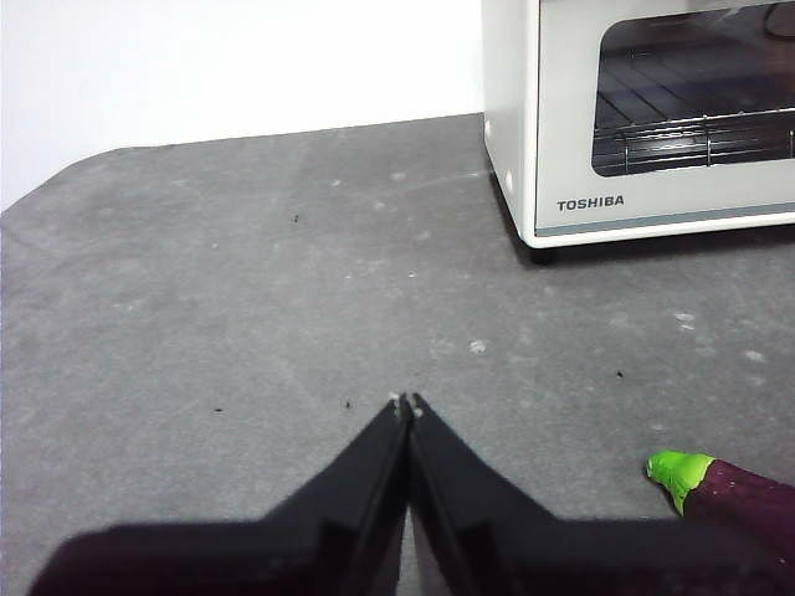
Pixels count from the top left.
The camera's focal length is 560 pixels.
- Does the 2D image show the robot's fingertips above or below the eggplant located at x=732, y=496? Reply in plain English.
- In the 2D image, the robot's fingertips are above the eggplant located at x=732, y=496.
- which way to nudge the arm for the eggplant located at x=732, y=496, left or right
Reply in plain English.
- Right, as far as I can tell.
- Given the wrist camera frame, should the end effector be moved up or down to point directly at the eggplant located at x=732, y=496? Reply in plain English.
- Down, toward the eggplant located at x=732, y=496.
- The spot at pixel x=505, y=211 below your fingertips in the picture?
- No.
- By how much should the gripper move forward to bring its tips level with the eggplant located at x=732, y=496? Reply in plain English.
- It's 6.5 centimetres.
